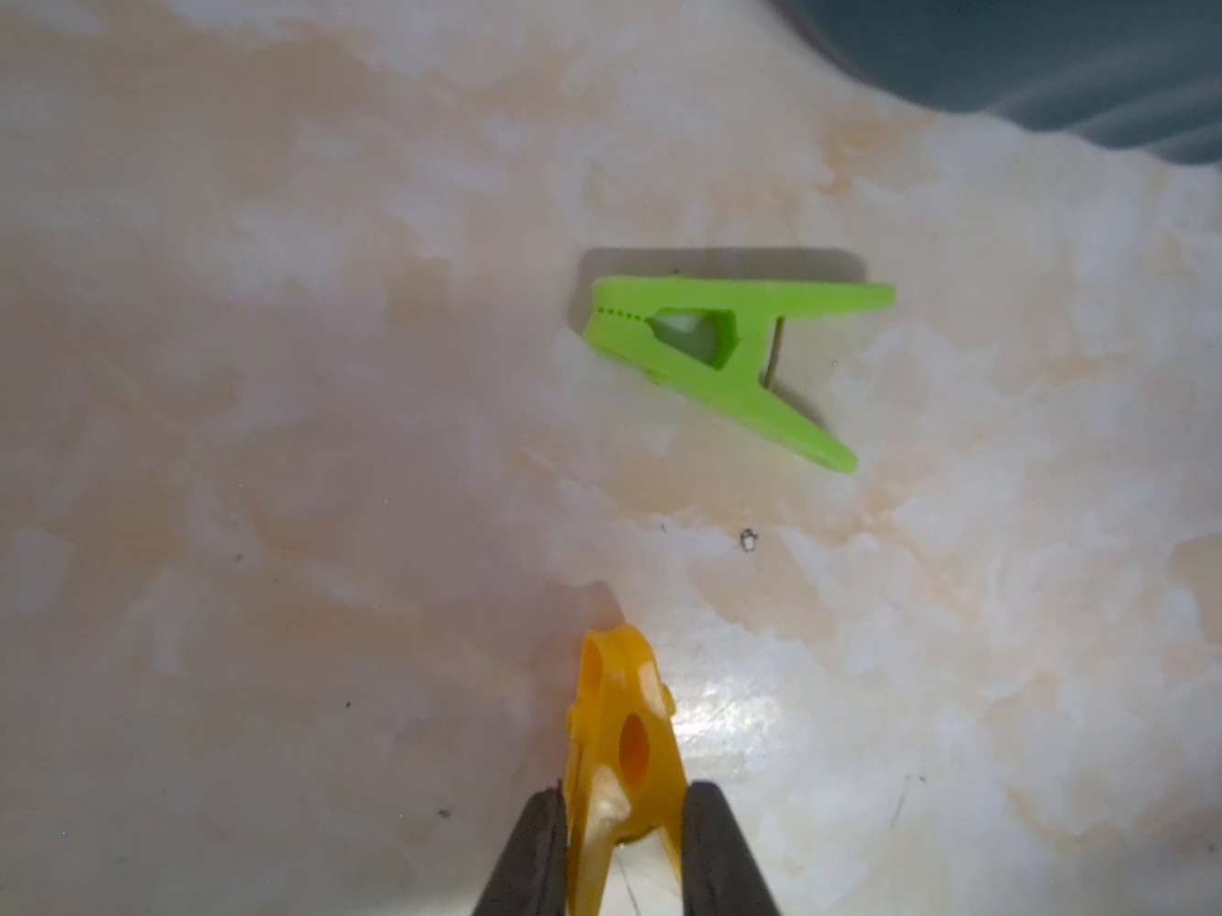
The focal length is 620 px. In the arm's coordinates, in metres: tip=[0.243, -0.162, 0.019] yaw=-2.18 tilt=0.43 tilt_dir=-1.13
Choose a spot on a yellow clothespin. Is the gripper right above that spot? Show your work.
Yellow clothespin: pixel (622, 713)
Going straight down, the gripper lands at: (612, 832)
Gap right in the image ≈ 0.001 m
Gap up in the image ≈ 0.019 m
Image right, in the arm's axes = (cos(yaw), sin(yaw)) = (cos(-2.18), sin(-2.18)) = (-0.572, -0.820)
Image up, in the arm's axes = (-sin(yaw), cos(yaw)) = (0.820, -0.572)
Move = gap right · image right + gap up · image up = 0.001 · (-0.572, -0.820) + 0.019 · (0.820, -0.572) = (0.015, -0.012) m
Goal = tip + move = (0.243, -0.162) + (0.015, -0.012) = (0.258, -0.174) m
Length of the move = √(0.015² + (-0.012)²) = 0.019 m
Lined up (within 0.02 m)? 0.019 < 0.02, so yes
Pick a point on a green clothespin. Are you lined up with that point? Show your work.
Green clothespin: pixel (718, 353)
Going straight down, the gripper lands at: (612, 832)
Gap right in the image ≈ 0.018 m
Gap up in the image ≈ 0.069 m
Image right, in the arm's axes = (cos(yaw), sin(yaw)) = (cos(-2.18), sin(-2.18)) = (-0.572, -0.820)
Image up, in the arm's axes = (-sin(yaw), cos(yaw)) = (0.820, -0.572)
Move = gap right · image right + gap up · image up = 0.018 · (-0.572, -0.820) + 0.069 · (0.820, -0.572) = (0.046, -0.054) m
Goal = tip + move = (0.243, -0.162) + (0.046, -0.054) = (0.289, -0.216) m
Length of the move = √(0.046² + (-0.054)²) = 0.071 m
Lined up (within 0.02 m)? 0.071 ≥ 0.02, so no
